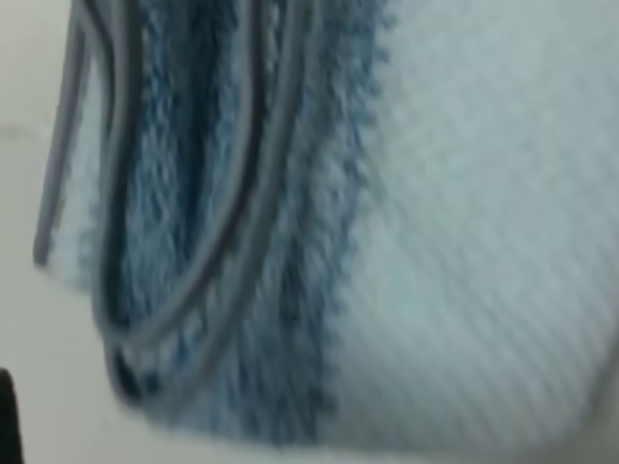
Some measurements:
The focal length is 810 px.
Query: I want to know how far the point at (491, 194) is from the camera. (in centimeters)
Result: 20.8
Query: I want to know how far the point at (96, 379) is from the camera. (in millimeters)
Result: 297
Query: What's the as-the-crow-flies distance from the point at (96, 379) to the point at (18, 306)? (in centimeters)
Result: 3.8
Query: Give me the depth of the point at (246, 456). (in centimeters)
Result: 30.3
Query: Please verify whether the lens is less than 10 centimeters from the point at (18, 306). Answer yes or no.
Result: no
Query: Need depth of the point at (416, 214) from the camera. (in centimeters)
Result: 20.6
